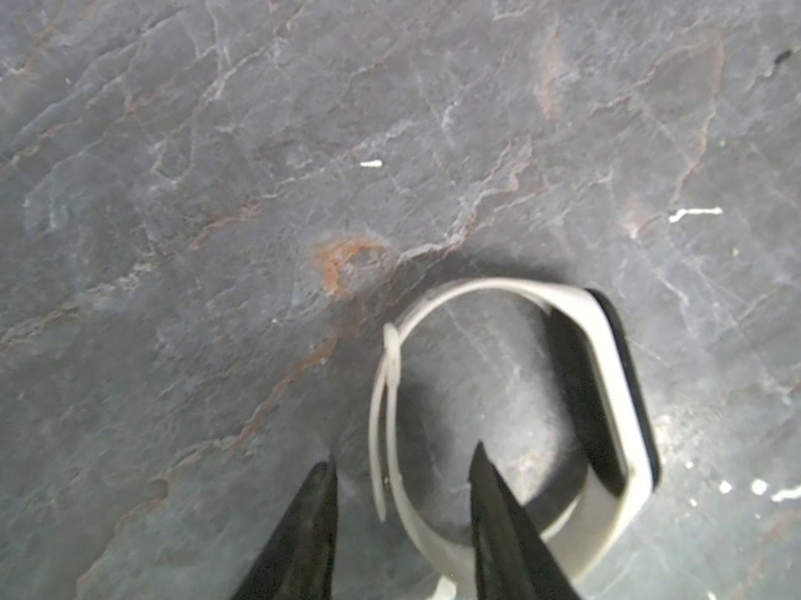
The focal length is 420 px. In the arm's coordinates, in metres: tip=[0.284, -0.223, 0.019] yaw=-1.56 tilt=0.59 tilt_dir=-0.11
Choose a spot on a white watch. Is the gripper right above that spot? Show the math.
White watch: at (610, 402)
Spot straight below the gripper: (398, 462)
Error right in the image ≈ 0.047 m
Error up in the image ≈ 0.015 m
Image right, in the arm's axes = (cos(yaw), sin(yaw)) = (cos(-1.56), sin(-1.56)) = (0.011, -1.000)
Image up, in the arm's axes = (-sin(yaw), cos(yaw)) = (1.000, 0.011)
Move = error right · image right + error up · image up = 0.047 · (0.011, -1.000) + 0.015 · (1.000, 0.011) = (0.016, -0.047) m
New position = tip + move = (0.284, -0.223) + (0.016, -0.047) = (0.300, -0.270) m
Distance to move = √(0.016² + (-0.047)²) = 0.050 m
Lined up (within 0.02 m)? 0.050 ≥ 0.02, so no
